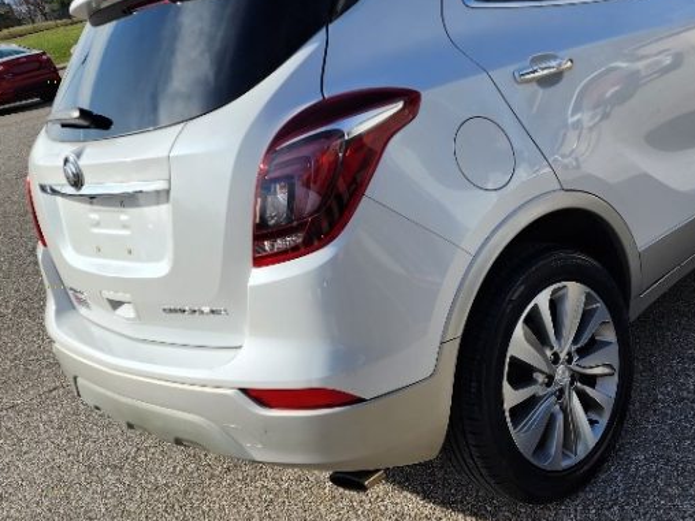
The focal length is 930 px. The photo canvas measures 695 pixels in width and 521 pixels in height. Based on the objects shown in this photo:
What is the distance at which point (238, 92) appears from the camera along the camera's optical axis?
246 centimetres

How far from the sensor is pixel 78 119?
297cm

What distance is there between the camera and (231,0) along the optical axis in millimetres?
2613

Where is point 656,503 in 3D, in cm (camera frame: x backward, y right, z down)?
(-277, 95, 75)

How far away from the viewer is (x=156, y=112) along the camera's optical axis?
2651mm

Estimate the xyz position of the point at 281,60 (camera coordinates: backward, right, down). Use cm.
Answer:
(-246, -17, -51)

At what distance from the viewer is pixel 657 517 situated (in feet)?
8.87

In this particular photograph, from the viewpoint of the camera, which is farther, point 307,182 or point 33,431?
point 33,431

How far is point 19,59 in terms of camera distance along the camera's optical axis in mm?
19340

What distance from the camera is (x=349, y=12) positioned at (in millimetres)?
2538

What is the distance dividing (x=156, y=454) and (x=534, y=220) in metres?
1.97

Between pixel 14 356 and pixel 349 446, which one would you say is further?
pixel 14 356

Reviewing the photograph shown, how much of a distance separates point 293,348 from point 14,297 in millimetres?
4491

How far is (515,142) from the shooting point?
8.55 ft

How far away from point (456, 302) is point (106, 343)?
3.70 feet

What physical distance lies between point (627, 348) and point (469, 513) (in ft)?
2.46

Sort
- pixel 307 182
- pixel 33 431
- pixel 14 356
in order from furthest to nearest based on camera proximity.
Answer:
1. pixel 14 356
2. pixel 33 431
3. pixel 307 182

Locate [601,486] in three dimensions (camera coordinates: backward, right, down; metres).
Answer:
(-2.93, 0.82, 0.73)

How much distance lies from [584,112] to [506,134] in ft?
1.18

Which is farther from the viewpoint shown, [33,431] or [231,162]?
[33,431]

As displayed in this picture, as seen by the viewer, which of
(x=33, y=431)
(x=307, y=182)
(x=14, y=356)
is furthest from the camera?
(x=14, y=356)

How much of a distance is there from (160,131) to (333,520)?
140 cm

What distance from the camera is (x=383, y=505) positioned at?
3141mm
